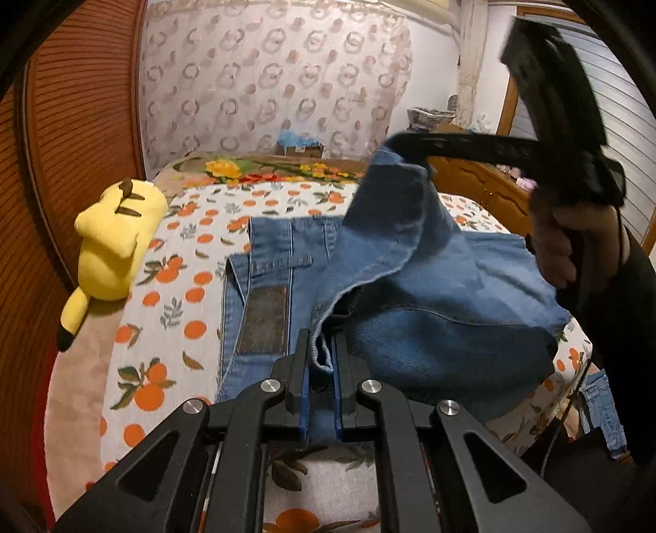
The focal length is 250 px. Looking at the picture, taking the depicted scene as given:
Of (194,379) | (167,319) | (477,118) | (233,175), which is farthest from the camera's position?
(477,118)

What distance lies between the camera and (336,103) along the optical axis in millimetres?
1728

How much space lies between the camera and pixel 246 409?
6.5 cm

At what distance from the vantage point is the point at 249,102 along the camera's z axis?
1.569 meters

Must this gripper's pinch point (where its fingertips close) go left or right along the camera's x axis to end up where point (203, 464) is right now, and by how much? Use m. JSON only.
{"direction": "left", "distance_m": 0.033}

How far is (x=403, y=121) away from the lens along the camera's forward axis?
1.923m

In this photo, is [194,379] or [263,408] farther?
[194,379]

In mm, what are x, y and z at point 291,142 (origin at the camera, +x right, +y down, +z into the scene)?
(-237, -1038, 1777)

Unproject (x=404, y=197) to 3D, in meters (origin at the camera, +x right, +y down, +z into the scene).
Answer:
(0.056, -0.052, 0.159)

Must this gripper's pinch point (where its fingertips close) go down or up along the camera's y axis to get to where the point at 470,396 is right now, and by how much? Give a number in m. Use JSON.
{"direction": "down", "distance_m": 0.055}

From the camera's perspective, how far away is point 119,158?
2.312 ft

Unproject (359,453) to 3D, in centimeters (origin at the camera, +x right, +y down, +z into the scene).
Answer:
(2.6, 12.1, 13.9)

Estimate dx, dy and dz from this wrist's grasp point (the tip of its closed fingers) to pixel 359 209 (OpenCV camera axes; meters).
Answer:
(0.026, -0.080, 0.039)

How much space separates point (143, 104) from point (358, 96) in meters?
1.774

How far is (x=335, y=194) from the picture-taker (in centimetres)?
41.5

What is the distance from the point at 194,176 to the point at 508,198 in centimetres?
169.5

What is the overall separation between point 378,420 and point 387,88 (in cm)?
233.1

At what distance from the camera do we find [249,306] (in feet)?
0.686

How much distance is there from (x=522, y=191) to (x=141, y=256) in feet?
5.756

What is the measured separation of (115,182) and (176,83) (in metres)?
1.267

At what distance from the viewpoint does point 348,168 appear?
139.2 centimetres

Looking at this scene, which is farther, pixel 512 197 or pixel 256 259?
pixel 512 197

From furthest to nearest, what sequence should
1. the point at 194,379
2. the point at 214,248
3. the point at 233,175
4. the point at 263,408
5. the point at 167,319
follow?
the point at 233,175 → the point at 214,248 → the point at 167,319 → the point at 194,379 → the point at 263,408

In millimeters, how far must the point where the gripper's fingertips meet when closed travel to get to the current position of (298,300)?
80

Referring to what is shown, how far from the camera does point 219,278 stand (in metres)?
0.242

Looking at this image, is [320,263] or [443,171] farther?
[443,171]

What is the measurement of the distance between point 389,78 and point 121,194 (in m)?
2.126
